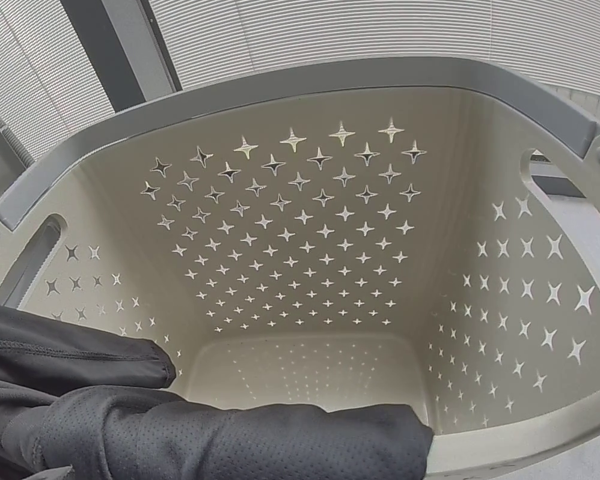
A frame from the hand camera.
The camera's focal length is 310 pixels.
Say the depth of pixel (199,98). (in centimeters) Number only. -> 23.7
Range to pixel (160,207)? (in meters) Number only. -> 0.292
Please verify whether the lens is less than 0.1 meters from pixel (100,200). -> No
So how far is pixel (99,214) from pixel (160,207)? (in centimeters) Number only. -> 6.1
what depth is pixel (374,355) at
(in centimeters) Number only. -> 39.8
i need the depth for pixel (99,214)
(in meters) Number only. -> 0.262
